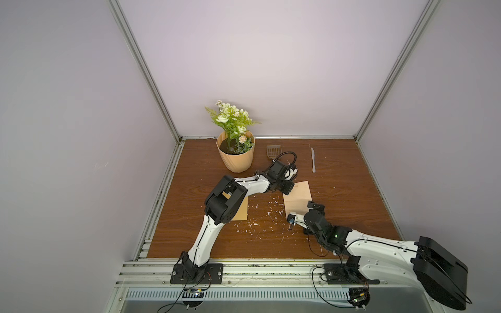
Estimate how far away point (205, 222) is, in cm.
60.5
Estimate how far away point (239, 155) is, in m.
0.908
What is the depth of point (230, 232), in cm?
86.0
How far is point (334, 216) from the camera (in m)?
0.923
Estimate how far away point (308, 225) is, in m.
0.655
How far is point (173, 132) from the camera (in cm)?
119.9
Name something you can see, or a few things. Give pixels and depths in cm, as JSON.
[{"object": "brown kraft envelope", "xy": [242, 212], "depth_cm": 91.0}, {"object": "small brown slotted scoop", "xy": [274, 151], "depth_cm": 115.9}, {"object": "artificial green white plant", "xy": [235, 124], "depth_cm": 88.1}, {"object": "grey plastic knife", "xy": [313, 167], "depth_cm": 108.1}, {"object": "aluminium front rail frame", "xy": [237, 274], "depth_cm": 76.6}, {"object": "beige ribbed flower pot", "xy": [235, 162], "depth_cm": 97.0}]
